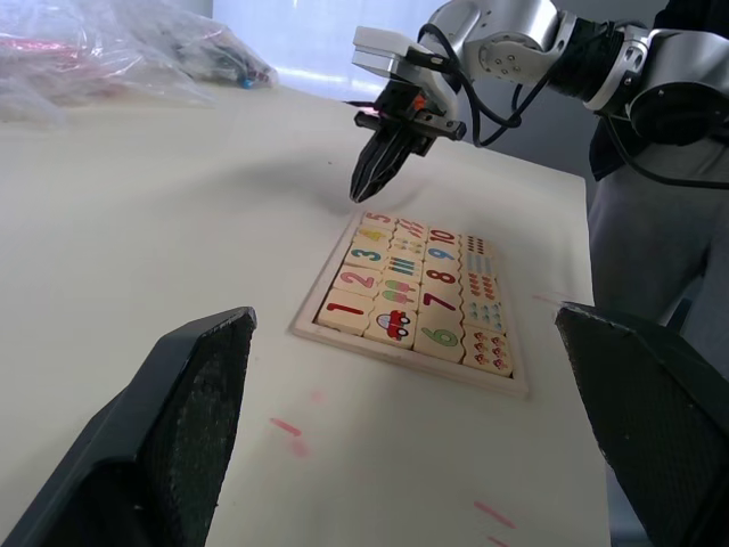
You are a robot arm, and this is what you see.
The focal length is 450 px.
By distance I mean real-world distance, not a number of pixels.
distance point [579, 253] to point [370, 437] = 13.3 inches
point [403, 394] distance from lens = 8.3 inches
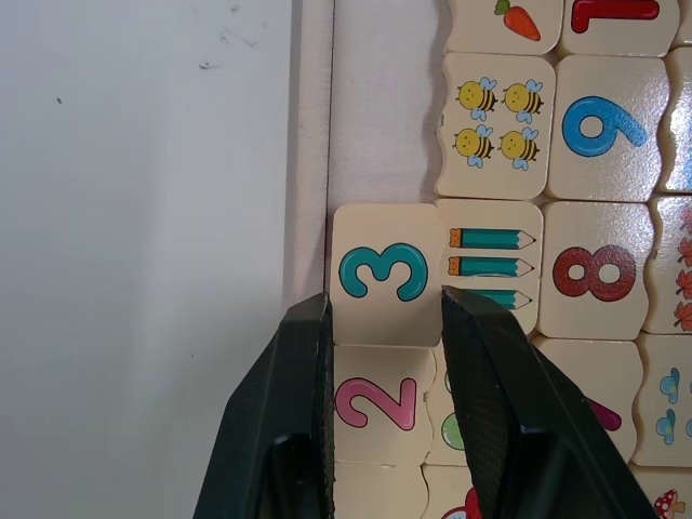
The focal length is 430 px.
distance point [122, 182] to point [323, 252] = 2.3 inches
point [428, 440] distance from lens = 4.5 inches
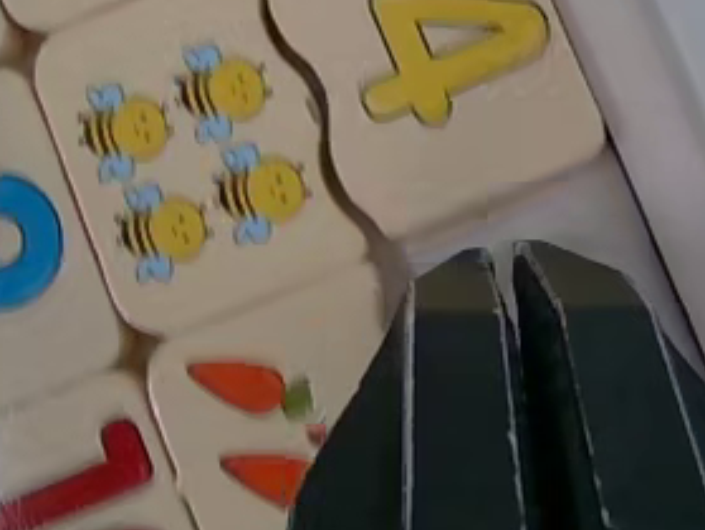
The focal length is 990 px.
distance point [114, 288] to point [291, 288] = 0.8 inches
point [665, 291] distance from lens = 4.2 inches
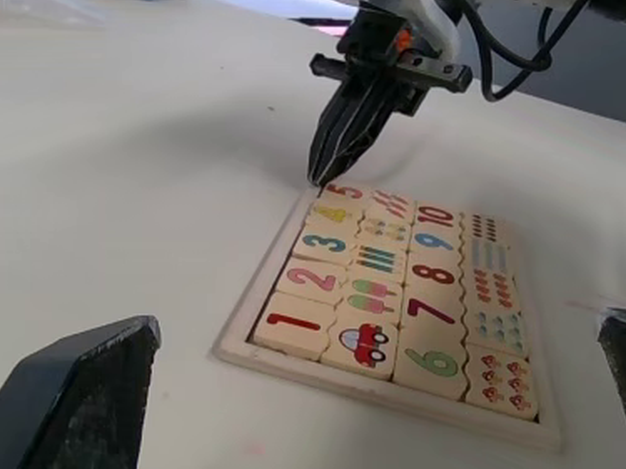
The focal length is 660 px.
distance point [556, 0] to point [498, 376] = 9.4 inches
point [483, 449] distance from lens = 8.6 inches
